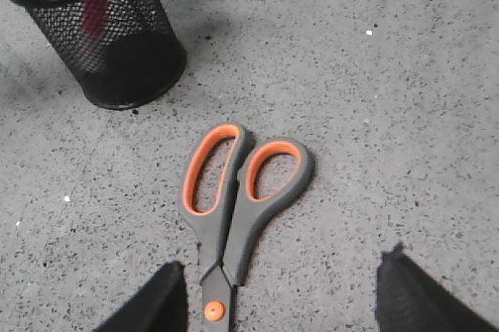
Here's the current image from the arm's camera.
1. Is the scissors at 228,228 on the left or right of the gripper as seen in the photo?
I'm going with left.
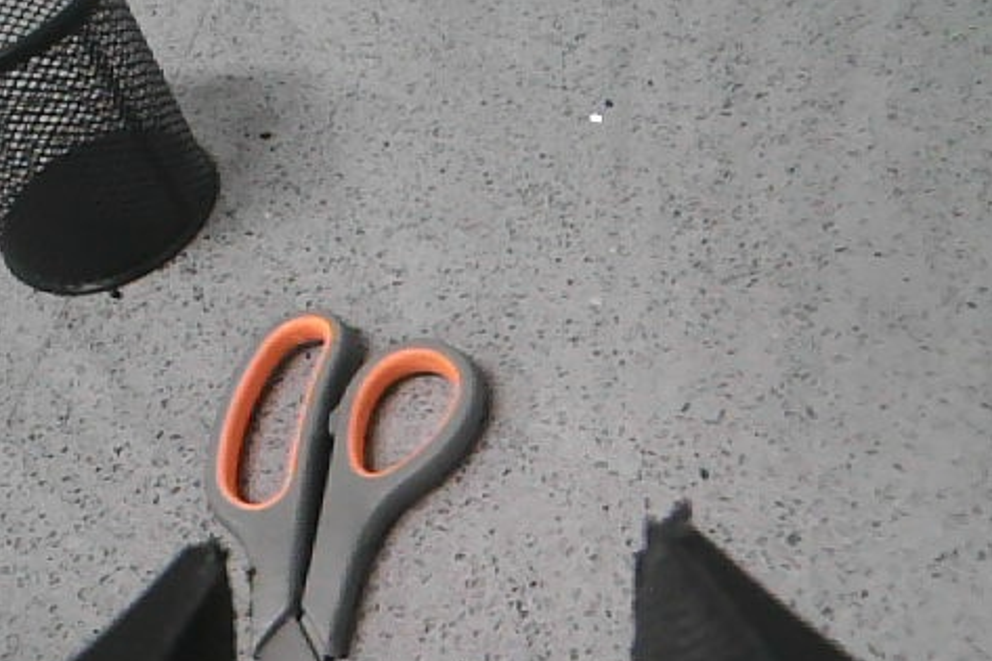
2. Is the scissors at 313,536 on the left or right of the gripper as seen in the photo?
I'm going with left.
